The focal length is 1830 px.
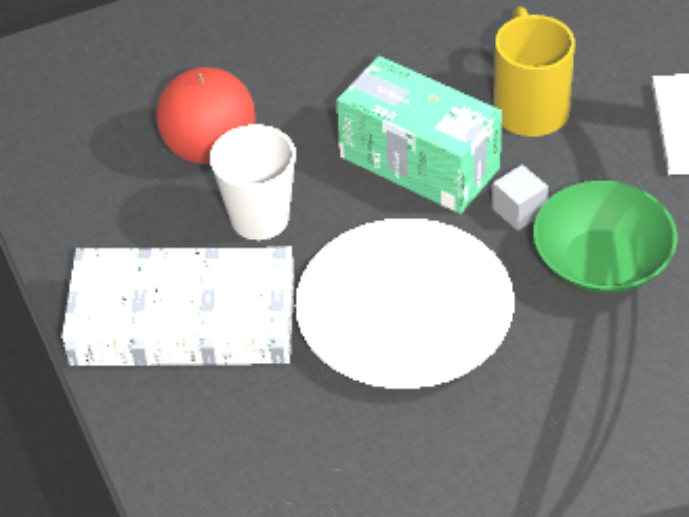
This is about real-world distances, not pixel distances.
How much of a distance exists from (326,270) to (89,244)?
20.0cm

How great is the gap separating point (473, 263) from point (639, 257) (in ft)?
0.443

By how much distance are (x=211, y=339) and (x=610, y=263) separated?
1.073 ft

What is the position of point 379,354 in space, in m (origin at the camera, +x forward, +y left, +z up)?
(1.418, -0.027, -0.074)

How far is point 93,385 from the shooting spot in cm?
141.6

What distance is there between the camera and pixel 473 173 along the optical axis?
1.498m

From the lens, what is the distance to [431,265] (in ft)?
4.832

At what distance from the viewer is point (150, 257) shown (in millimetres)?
1446

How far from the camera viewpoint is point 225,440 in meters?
1.377

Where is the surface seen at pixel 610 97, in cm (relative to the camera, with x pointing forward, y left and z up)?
(159.5, -23.2, 14.1)

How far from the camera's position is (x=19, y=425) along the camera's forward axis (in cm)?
252.0

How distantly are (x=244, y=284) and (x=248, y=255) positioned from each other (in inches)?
1.18

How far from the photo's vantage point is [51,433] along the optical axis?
8.230 feet

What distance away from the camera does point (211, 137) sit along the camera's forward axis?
4.957 feet
